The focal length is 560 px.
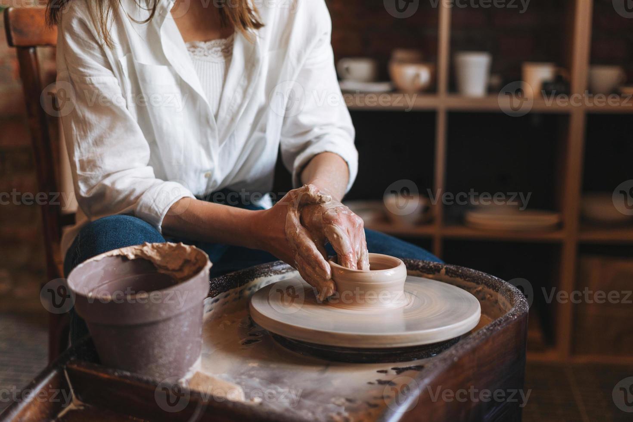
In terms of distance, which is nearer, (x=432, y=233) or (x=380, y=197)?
(x=432, y=233)

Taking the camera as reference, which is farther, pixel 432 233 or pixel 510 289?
pixel 432 233

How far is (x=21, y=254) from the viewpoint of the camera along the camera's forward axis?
2375 millimetres

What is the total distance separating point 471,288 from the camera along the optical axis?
2.99 feet

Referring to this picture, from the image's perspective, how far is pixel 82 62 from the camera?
106cm

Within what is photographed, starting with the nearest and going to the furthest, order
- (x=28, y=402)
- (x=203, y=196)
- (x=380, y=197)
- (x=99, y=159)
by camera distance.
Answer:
(x=28, y=402) → (x=99, y=159) → (x=203, y=196) → (x=380, y=197)

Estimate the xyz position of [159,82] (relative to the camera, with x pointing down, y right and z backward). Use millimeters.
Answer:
(-262, -321, -1138)

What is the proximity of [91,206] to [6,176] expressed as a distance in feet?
4.78

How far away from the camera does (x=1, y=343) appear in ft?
6.78

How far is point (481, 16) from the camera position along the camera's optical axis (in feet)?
6.96

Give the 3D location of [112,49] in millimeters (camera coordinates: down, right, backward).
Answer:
(-314, -397, -1081)

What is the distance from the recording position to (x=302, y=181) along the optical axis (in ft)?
4.27

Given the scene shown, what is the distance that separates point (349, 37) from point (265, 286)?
156 cm

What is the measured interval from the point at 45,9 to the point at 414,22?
1361mm

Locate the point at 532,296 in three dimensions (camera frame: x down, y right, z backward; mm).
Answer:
(343, 871, -2242)

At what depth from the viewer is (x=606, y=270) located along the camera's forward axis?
6.17 feet

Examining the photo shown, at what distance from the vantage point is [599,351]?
1.95m

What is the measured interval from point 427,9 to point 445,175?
65 cm

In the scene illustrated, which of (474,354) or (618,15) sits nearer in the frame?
(474,354)

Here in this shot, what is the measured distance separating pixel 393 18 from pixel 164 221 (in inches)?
58.9

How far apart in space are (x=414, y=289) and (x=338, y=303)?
5.7 inches

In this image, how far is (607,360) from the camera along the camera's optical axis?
194 cm

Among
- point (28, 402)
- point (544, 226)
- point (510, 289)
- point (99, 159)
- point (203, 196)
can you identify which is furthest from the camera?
point (544, 226)
